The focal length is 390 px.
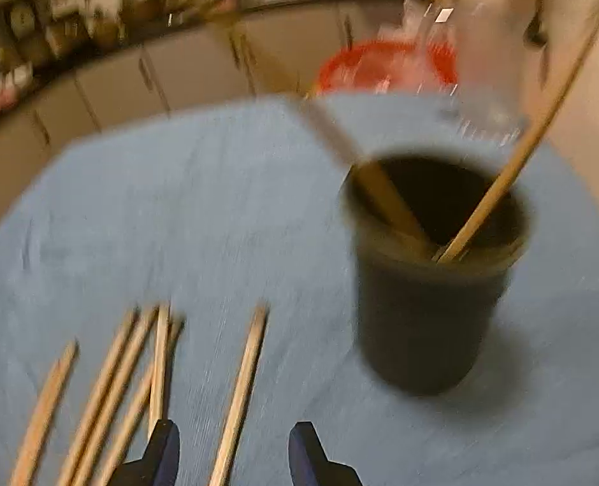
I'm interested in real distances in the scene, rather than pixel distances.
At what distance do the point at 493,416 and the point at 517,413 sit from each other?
0.015m

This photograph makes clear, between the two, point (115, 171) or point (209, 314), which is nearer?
point (209, 314)

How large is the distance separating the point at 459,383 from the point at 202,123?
1.480 feet

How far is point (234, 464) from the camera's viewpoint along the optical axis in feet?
0.562

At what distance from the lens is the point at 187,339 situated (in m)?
0.236

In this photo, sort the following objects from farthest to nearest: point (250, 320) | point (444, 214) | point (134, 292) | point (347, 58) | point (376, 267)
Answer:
point (347, 58) > point (134, 292) > point (250, 320) > point (444, 214) > point (376, 267)

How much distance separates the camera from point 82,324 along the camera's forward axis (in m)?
0.258

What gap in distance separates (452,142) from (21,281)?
46.0 cm

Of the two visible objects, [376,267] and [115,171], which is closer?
[376,267]

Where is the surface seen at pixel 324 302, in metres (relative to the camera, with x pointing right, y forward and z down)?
(0.016, 0.246, 0.037)

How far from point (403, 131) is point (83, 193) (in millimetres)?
377

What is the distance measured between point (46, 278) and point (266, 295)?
0.219m

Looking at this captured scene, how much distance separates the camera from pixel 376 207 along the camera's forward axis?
0.176 m

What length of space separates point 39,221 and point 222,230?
0.262 m

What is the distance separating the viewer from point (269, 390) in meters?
0.203

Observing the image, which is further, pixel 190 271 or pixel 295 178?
pixel 295 178

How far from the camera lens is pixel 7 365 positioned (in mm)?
236

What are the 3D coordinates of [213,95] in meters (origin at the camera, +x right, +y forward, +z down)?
(-0.319, 1.483, -0.610)

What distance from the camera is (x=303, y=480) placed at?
0.301 feet

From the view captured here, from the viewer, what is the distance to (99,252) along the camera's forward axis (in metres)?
0.324

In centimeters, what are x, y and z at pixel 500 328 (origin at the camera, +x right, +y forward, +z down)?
(12.5, 21.5, 4.5)

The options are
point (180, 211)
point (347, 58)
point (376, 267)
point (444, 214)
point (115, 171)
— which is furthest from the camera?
point (347, 58)

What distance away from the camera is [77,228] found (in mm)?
365
